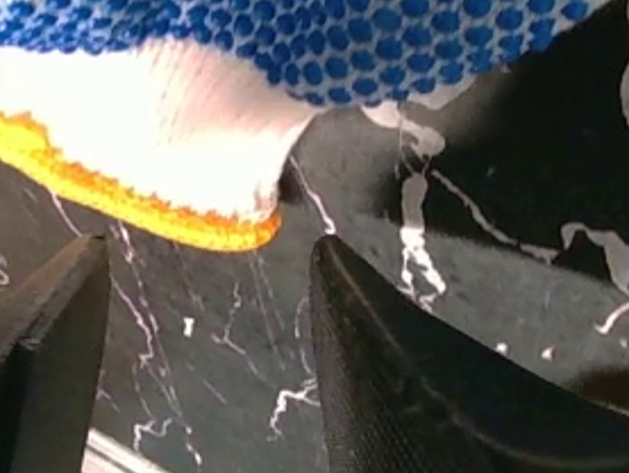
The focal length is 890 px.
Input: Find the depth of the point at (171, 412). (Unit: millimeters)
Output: 264 millimeters.
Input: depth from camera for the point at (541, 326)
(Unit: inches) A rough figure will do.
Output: 6 inches.
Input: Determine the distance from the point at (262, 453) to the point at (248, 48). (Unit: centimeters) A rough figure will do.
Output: 15 centimeters.
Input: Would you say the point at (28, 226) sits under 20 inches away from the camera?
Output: Yes.
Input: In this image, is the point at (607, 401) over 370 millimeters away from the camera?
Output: No.
